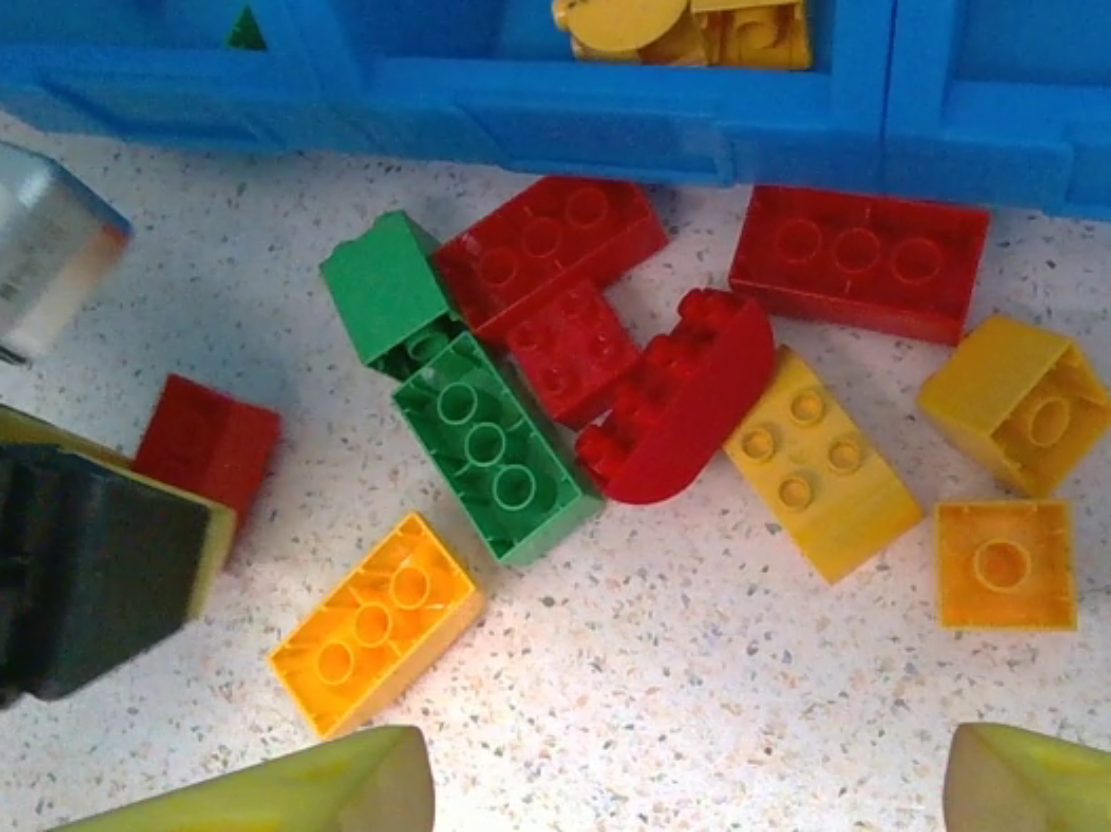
Direction check: does moving the red arch to the orange brick seen at (377, 621) mean going left or right in the image? Return JSON.
Answer:
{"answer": "left"}
Up or down in the image: which way must the orange brick seen at (377, 621) move to reach the red arch? Return JSON.
Answer:
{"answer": "up"}
Is the orange brick seen at (377, 621) too wide for gripper fingers that max out at 70 millimeters? Return JSON.
Answer:
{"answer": false}
